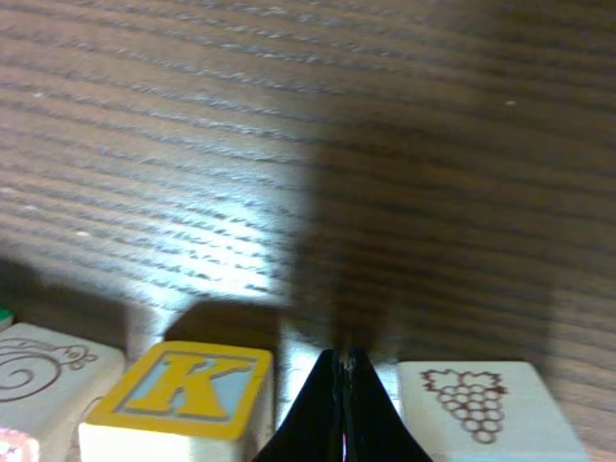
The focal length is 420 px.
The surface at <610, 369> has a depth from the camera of 9.1 cm.
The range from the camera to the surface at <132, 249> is 10.0 cm.
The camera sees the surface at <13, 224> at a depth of 10.2 cm.
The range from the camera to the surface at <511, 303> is 9.1 cm.
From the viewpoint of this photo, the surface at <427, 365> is 9.4 cm away.
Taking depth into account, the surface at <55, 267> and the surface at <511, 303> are 10.7 cm apart.
